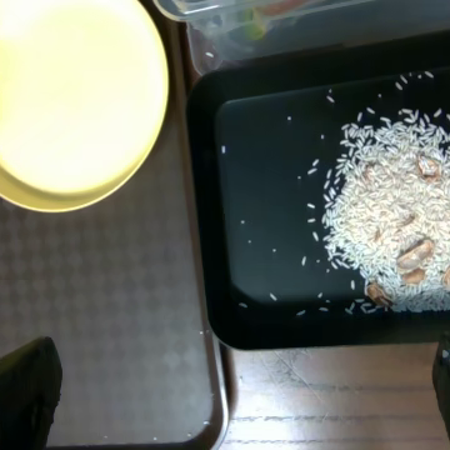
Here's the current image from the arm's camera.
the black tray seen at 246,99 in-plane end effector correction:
0.004 meters to the right, then 0.030 meters up
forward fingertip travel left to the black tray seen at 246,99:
0.238 meters
